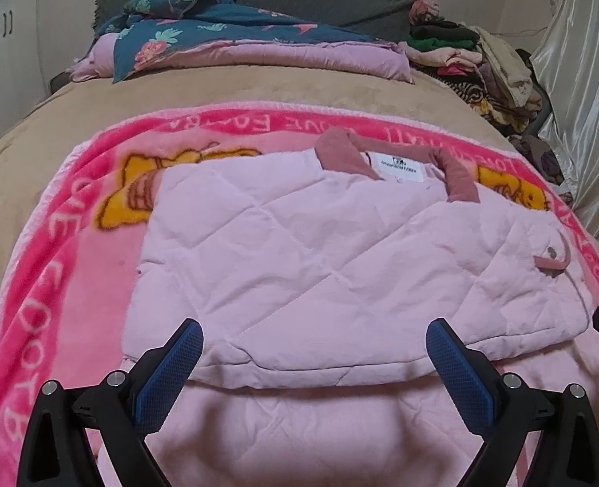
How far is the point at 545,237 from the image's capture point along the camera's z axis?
0.211 metres

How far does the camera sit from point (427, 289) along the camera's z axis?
6.20 inches

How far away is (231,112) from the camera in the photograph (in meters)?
0.445

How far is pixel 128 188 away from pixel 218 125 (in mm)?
188

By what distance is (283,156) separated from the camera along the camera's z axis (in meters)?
0.318

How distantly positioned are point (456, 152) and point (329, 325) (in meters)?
0.518

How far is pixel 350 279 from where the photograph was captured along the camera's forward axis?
0.527 ft

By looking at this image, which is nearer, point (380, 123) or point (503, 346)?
point (503, 346)

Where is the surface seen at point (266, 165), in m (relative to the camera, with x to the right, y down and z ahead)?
(-0.029, -0.067, 0.228)

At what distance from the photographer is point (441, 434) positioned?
0.132 metres

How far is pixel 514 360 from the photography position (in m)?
0.170

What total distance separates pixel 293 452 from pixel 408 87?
1.141 metres

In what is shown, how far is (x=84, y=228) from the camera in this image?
241 mm

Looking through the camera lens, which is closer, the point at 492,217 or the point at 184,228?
the point at 184,228

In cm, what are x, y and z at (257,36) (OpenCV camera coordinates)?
(-17.1, -79.1, 81.9)

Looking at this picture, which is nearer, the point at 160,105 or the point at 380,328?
the point at 380,328

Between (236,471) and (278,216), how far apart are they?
0.169 m
